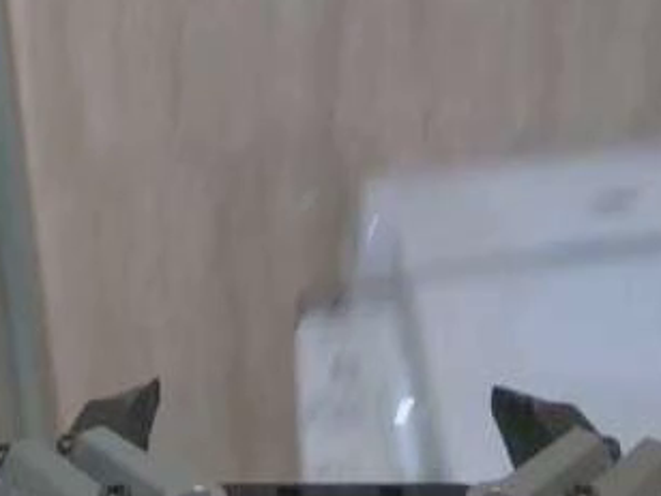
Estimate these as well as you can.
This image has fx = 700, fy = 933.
- Judging by depth only, is the spot at (574, 378) nearer to the viewer than the spot at (48, 235)? True or false?
- True
- Judging by depth only, is the spot at (365, 361) nearer to the viewer than the spot at (533, 31)? True or false?
- True
- Judging by depth only, is the spot at (346, 331) nearer to the viewer than the spot at (567, 340)? True or false?
- False
- Depth of the spot at (490, 46) from the viewer?
- 79.6 cm
- So how far is the spot at (490, 46) from the spot at (574, 378)?
- 39.3 cm
